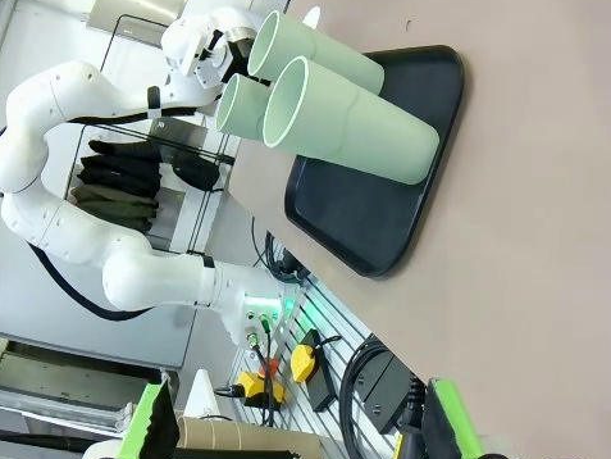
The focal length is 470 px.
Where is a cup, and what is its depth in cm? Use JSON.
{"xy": [324, 117], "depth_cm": 37.5}
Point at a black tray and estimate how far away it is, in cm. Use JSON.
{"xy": [360, 216], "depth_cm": 54.9}
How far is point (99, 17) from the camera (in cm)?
360.7
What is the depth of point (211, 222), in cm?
459.4
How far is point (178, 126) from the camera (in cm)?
418.3
